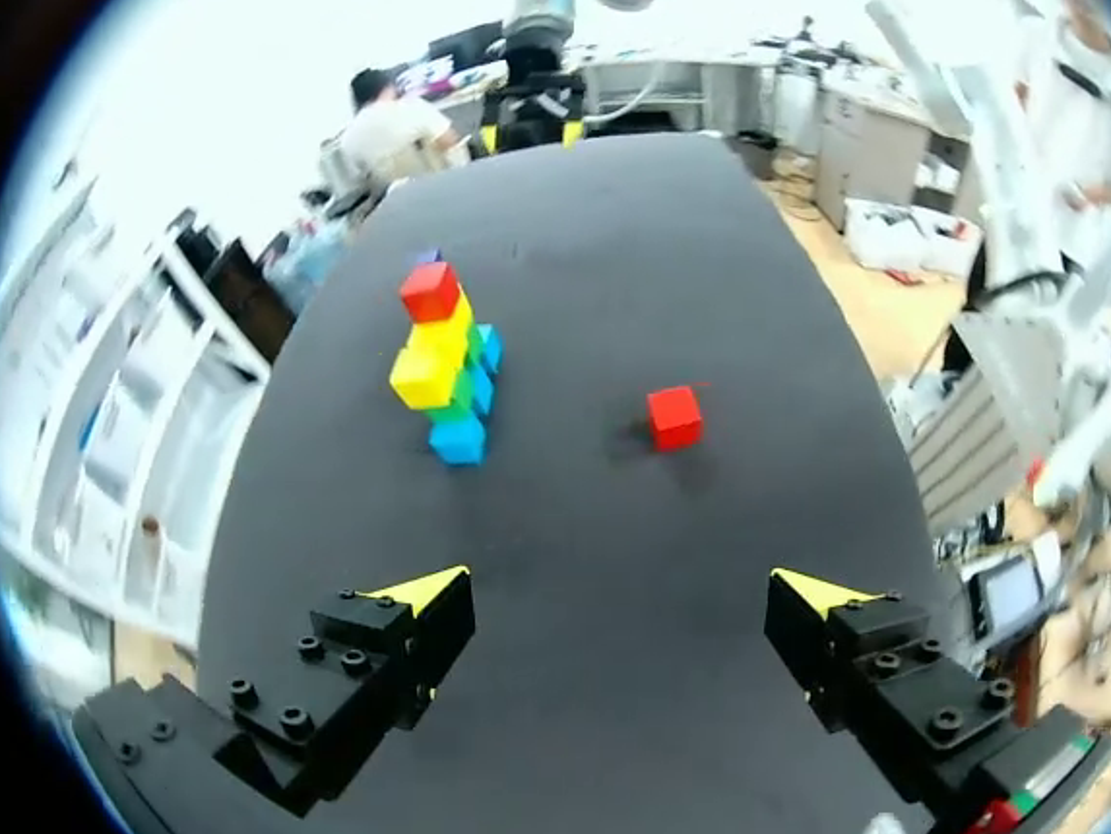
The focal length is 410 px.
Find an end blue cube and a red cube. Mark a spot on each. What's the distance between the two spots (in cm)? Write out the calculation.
End blue cube: pixel (458, 441), depth ≈ 27.9 cm
Red cube: pixel (673, 406), depth ≈ 27.9 cm
Difference across the image ≈ 15.5 cm
Depth difference = 27.9 − 27.9 = 0.0 cm
Straight-line distance = √(difference across the image² + depth difference²) = √(15.5² + 0.0²) = 15.5 cm
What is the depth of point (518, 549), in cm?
26.2
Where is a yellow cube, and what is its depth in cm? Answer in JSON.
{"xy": [425, 379], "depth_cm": 23.8}
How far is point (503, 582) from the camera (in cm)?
25.0
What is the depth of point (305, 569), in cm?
25.8
